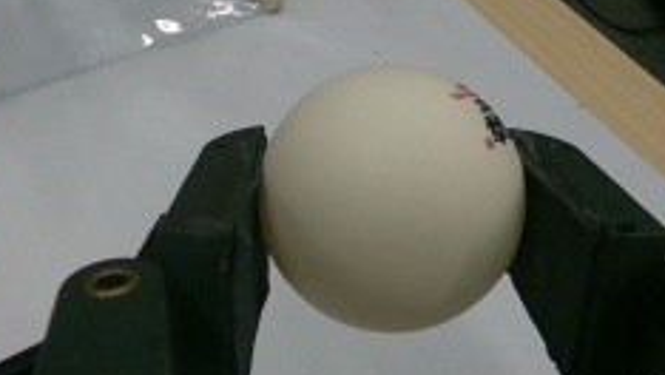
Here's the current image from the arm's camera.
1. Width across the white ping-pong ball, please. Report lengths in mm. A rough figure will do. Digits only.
36
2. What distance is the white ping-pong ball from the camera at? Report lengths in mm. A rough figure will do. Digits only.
78
